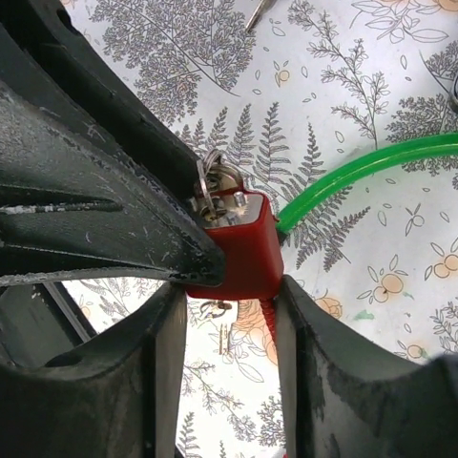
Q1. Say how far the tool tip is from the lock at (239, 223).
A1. 3.6 centimeters

